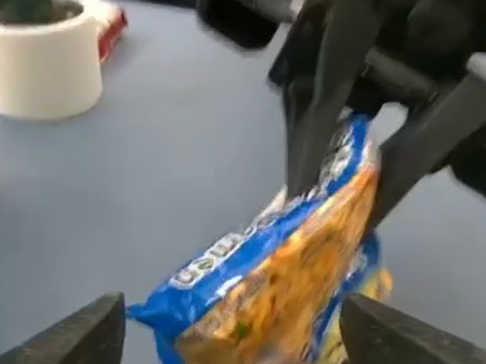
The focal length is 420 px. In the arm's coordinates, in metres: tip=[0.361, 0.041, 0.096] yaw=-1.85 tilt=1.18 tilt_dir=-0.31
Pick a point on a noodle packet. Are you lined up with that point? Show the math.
Noodle packet: pixel (240, 316)
Going straight down, the gripper lands at: (227, 348)
Error right in the image ≈ 0.003 m
Error up in the image ≈ 0.007 m
Image right, in the arm's axes = (cos(yaw), sin(yaw)) = (cos(-1.85), sin(-1.85)) = (-0.276, -0.961)
Image up, in the arm's axes = (-sin(yaw), cos(yaw)) = (0.961, -0.276)
Move = error right × image right + error up × image up = 0.003 × (-0.276, -0.961) + 0.007 × (0.961, -0.276) = (0.006, -0.005) m
Target = tip + move = (0.361, 0.041) + (0.006, -0.005) = (0.367, 0.036) m
Distance to move = √(0.006² + (-0.005)²) = 0.008 m
Lined up (within 0.02 m)? 0.008 < 0.02, so yes
